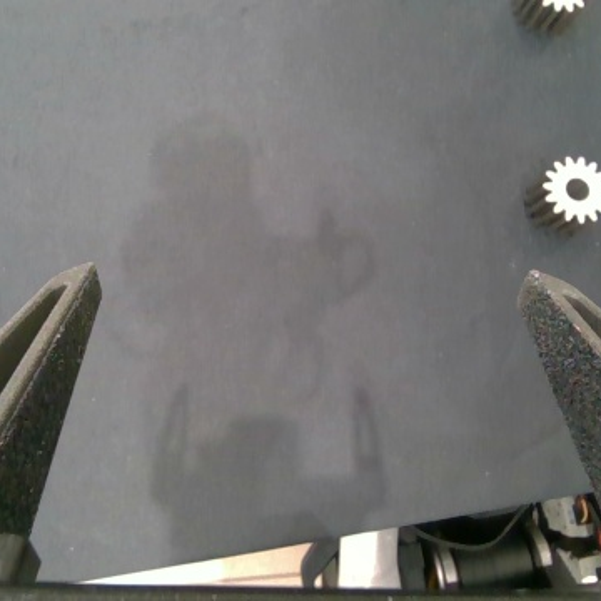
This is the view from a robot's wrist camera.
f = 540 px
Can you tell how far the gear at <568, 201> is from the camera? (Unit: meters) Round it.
Roughly 0.33 meters from the viewpoint.
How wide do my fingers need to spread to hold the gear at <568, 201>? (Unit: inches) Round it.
I'd estimate 2 inches.
